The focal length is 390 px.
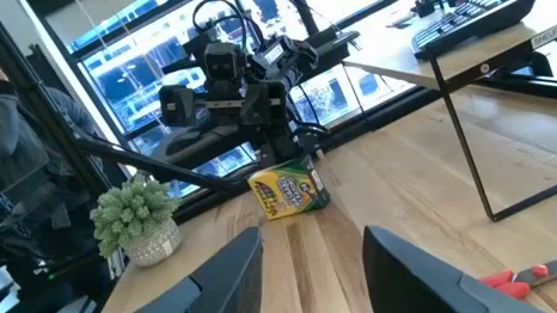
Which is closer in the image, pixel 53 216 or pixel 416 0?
pixel 53 216

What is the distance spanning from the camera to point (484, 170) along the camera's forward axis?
448 millimetres

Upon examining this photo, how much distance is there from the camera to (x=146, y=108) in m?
3.587

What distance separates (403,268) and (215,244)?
557mm

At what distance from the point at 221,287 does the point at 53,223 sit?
3.018ft

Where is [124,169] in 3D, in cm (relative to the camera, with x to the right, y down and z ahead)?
(-29.4, 2.5, 74.5)

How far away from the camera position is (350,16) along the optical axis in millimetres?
3504

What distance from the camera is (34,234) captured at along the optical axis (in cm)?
82.1

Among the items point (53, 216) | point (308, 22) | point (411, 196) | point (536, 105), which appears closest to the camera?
point (411, 196)

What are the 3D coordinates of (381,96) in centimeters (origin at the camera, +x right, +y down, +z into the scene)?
(21.9, -12.7, 82.5)

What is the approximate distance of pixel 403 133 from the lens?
667 millimetres

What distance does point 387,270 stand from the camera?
8.6 centimetres

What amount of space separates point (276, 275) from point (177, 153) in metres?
0.383

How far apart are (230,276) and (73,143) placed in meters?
0.740

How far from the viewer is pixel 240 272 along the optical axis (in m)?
0.074

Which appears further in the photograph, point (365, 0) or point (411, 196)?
point (365, 0)

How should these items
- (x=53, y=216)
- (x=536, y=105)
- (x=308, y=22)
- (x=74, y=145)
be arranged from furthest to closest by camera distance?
1. (x=308, y=22)
2. (x=53, y=216)
3. (x=74, y=145)
4. (x=536, y=105)

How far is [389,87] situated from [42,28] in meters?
3.453

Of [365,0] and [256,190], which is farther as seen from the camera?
[365,0]

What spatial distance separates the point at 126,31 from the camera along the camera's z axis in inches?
137.35

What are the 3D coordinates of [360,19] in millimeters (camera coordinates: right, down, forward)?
(732, -1215, 3503)

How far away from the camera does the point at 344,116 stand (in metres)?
0.856

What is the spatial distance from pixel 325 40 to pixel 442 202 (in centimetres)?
85.0
